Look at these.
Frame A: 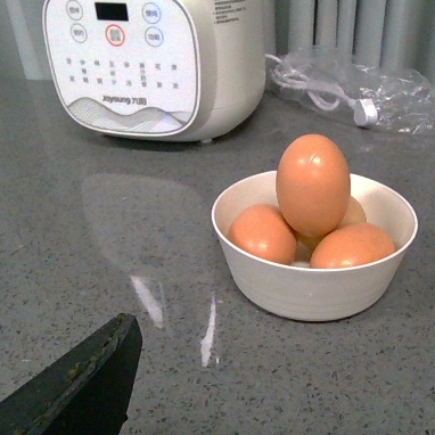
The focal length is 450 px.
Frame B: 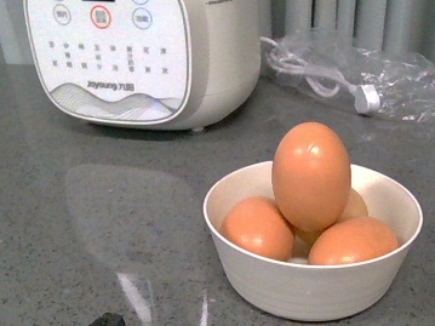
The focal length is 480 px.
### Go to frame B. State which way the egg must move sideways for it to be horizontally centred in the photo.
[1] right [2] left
2

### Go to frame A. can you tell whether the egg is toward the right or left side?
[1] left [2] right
2

